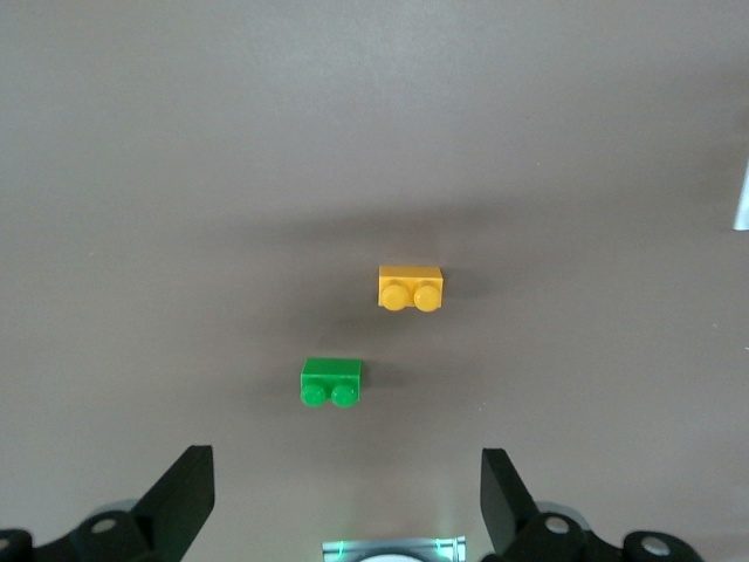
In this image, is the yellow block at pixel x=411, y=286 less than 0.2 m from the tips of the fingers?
Nope
